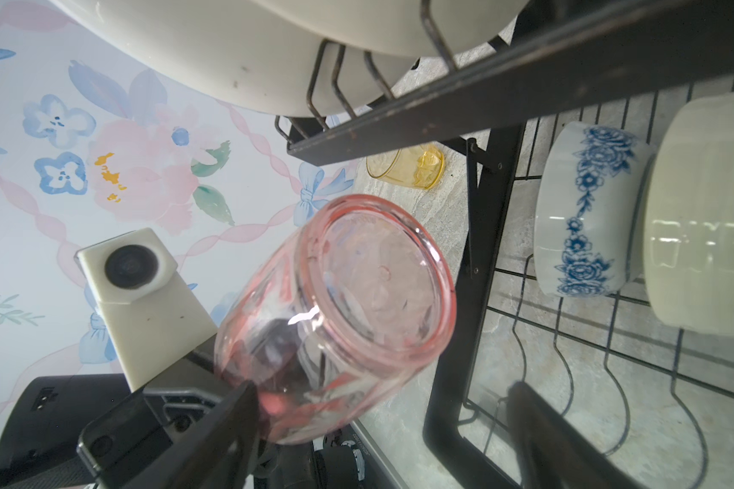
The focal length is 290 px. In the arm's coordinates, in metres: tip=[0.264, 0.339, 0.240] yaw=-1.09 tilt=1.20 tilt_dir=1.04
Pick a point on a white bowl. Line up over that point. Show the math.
White bowl: pixel (712, 243)
Where the gripper would land: (616, 384)
Offset right in the image ~ 0.081 m
Offset up in the image ~ 0.049 m
Image right, in the arm's axes = (cos(yaw), sin(yaw)) = (cos(-1.09), sin(-1.09)) = (0.462, -0.887)
Image up, in the arm's axes = (-sin(yaw), cos(yaw)) = (0.887, 0.462)
Move = offset right * image right + offset up * image up = 0.081 * (0.462, -0.887) + 0.049 * (0.887, 0.462) = (0.081, -0.049) m
Target = tip + move = (0.264, 0.339) + (0.081, -0.049) = (0.345, 0.290) m
Length of the move = sqrt(0.081**2 + (-0.049)**2) = 0.095 m
Lined up already (within 0.02 m)? 0.095 >= 0.02, so no
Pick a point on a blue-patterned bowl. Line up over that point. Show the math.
Blue-patterned bowl: pixel (585, 212)
Where the gripper would land: (616, 384)
Offset right in the image ~ 0.044 m (measured parallel to the ground, though from here the point appears left of the landing spot)
Offset up in the image ~ 0.080 m
Image right, in the arm's axes = (cos(yaw), sin(yaw)) = (cos(-1.09), sin(-1.09)) = (0.462, -0.887)
Image up, in the arm's axes = (-sin(yaw), cos(yaw)) = (0.887, 0.462)
Move = offset right * image right + offset up * image up = 0.044 * (0.462, -0.887) + 0.080 * (0.887, 0.462) = (0.091, -0.002) m
Target = tip + move = (0.264, 0.339) + (0.091, -0.002) = (0.355, 0.337) m
Length of the move = sqrt(0.091**2 + (-0.002)**2) = 0.091 m
Lined up already (within 0.02 m)? 0.091 >= 0.02, so no
